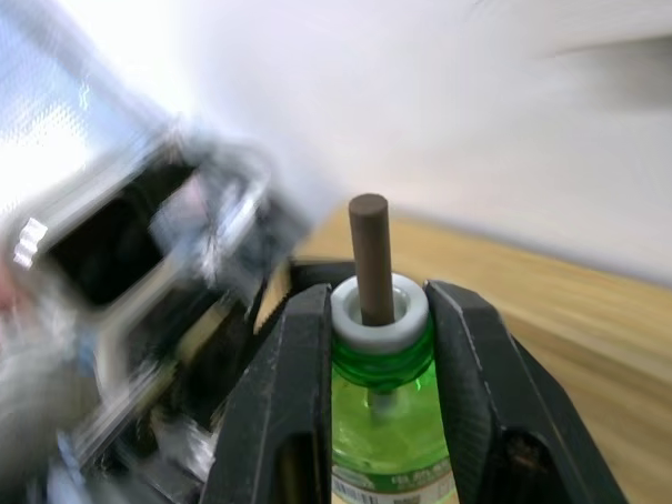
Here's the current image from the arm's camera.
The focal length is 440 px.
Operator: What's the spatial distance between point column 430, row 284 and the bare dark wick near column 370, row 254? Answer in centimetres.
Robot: 2.4 centimetres.
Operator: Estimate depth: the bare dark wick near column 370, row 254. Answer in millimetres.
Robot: 80 millimetres.
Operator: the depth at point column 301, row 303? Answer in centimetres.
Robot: 8.7 centimetres.
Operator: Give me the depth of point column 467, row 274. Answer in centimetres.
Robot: 39.5 centimetres.
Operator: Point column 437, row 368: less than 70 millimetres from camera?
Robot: Nope.
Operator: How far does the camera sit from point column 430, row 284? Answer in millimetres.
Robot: 97 millimetres.
